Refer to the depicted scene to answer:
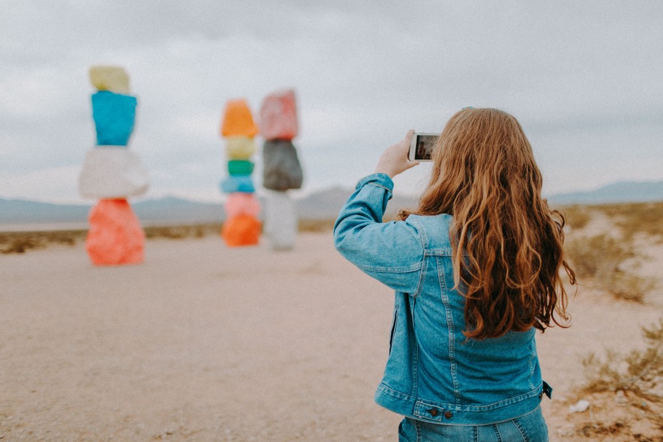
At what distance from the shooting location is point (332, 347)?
4.34 meters

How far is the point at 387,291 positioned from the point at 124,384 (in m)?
4.55

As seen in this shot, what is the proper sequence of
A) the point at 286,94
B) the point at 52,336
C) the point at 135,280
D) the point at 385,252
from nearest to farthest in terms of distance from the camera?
the point at 385,252
the point at 52,336
the point at 135,280
the point at 286,94

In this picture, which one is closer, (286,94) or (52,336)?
(52,336)

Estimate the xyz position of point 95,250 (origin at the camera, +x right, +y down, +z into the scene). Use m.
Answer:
(-4.73, 0.59, 9.18)

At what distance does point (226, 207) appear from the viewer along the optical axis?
44.2 feet

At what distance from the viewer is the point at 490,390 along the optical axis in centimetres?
125

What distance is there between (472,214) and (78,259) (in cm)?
1174

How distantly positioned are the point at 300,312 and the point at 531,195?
15.5 feet

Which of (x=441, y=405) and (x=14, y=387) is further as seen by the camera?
(x=14, y=387)

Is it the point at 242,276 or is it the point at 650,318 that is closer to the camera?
the point at 650,318

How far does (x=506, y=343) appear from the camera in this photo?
126 cm

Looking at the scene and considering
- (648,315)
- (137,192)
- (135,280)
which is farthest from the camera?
(137,192)

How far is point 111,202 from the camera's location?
30.4ft

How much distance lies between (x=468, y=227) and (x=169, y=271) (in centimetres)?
845

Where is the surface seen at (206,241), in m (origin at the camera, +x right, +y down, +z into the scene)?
(-5.10, 0.85, 18.59)

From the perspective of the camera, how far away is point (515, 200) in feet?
3.76

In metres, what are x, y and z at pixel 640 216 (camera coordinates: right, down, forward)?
(12.09, -0.20, 17.91)

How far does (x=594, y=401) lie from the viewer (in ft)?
9.20

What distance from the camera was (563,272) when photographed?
330 inches

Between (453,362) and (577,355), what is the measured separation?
3069 mm

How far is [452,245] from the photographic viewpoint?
114 centimetres

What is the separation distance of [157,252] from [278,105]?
5785mm
